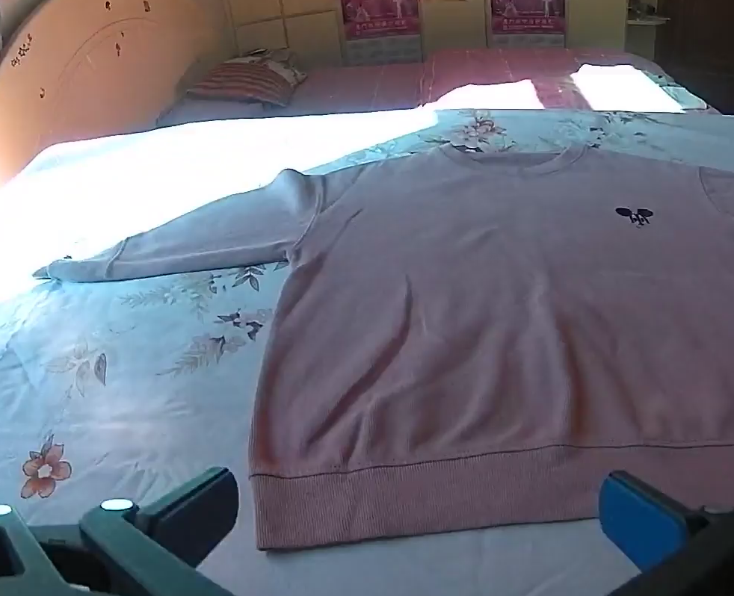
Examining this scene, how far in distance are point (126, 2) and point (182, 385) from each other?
5.649 feet

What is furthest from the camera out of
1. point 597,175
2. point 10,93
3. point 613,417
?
point 10,93

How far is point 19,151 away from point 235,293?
1025 mm

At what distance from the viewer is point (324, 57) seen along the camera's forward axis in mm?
2725

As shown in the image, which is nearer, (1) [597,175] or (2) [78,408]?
(2) [78,408]

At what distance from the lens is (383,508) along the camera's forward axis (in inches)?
13.11

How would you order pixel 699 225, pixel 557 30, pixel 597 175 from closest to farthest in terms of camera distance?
pixel 699 225
pixel 597 175
pixel 557 30

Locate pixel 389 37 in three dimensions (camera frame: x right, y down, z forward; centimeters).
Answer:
(8.7, -133.7, 263.7)

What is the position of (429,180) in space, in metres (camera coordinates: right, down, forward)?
(0.075, -0.146, 0.678)

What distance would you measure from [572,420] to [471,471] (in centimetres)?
8.1

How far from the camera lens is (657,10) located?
265.9cm

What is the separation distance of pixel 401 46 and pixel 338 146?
214.2 cm

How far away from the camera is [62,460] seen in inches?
15.70

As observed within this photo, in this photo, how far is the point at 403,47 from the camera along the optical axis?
2663 millimetres

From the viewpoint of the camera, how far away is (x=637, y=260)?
50.2cm

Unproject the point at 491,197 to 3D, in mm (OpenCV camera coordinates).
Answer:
(142, -117, 625)

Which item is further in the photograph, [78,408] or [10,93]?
[10,93]

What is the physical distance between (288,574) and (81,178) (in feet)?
2.49

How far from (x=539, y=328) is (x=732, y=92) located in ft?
11.88

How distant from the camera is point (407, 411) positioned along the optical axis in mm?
391

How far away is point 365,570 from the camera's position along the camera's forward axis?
0.30 m

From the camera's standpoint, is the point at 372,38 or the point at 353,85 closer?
the point at 353,85

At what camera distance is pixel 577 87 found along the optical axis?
1652 mm
